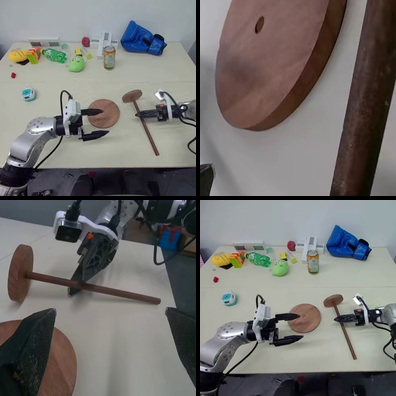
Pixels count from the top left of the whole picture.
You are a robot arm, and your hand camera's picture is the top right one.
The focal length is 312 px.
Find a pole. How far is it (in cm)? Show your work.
Location: (360, 144)
Edge pixels: (340, 138), (381, 147)
Size in the image = √((381 - 340)² + (147 - 138)²) = 42 px
Physical size ≈ 1.0 cm
Depth = focal length × physical size / size in the image = 312 × 1.0 / 42 = 7.4 cm
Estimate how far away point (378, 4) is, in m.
0.07
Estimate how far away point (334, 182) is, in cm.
8.3
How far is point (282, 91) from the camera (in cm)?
16.1
